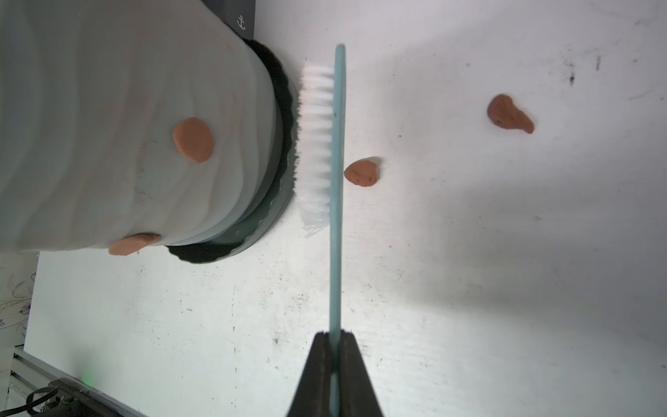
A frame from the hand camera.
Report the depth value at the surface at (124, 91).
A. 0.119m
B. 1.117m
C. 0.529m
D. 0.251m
A. 0.119m
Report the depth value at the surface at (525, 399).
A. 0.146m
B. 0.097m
A. 0.146m
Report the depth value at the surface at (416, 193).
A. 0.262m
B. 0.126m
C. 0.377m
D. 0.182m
D. 0.182m
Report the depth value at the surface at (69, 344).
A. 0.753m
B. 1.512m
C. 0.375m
C. 0.375m
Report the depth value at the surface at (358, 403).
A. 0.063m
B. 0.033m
A. 0.063m
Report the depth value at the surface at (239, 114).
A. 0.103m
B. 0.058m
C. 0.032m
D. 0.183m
D. 0.183m
